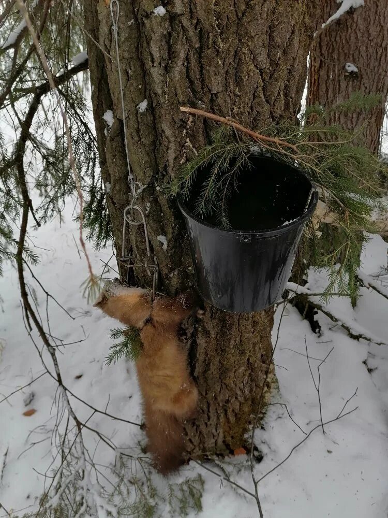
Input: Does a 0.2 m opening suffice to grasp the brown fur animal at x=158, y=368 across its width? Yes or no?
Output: Yes.
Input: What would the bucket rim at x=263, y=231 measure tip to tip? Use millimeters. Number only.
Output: 247
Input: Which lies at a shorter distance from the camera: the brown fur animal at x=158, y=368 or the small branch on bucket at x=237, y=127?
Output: small branch on bucket
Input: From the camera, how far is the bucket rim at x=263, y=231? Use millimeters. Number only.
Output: 871
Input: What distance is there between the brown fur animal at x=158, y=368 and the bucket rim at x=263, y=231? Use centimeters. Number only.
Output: 51.2
